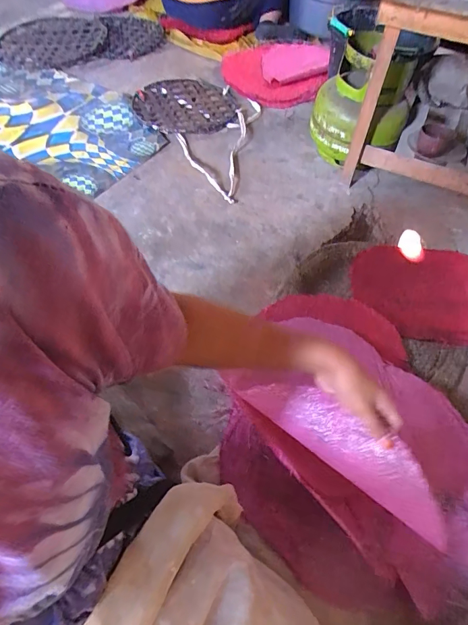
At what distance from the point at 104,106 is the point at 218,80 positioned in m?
0.45

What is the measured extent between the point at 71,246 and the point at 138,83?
1619 mm

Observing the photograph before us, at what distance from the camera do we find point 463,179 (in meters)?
0.97

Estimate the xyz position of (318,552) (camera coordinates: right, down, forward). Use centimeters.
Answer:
(12.8, 36.1, 58.5)

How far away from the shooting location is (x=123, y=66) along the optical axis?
63.85 inches

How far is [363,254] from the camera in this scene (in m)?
1.00

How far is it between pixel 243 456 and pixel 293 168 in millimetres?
883

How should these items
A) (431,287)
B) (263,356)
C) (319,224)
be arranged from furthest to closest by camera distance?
1. (319,224)
2. (431,287)
3. (263,356)

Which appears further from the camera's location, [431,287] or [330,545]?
[431,287]

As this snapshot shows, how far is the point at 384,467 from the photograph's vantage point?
474mm

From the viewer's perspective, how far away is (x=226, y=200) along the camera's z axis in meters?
1.08

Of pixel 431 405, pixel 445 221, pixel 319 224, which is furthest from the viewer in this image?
pixel 445 221

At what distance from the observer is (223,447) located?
2.242ft

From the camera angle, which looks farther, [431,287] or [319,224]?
[319,224]

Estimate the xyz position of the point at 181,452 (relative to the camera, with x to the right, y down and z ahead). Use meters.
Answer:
(-0.093, 0.246, 0.683)

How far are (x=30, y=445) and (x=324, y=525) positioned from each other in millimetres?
534

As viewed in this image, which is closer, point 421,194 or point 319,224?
point 319,224

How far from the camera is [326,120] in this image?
110.5 cm

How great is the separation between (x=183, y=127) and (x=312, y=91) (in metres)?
0.56

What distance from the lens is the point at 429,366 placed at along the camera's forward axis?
794 millimetres

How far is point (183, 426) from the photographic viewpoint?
70.5 centimetres

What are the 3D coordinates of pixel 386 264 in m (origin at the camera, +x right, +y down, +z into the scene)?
(0.387, -0.120, 0.984)

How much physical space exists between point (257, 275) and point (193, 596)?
2.071ft
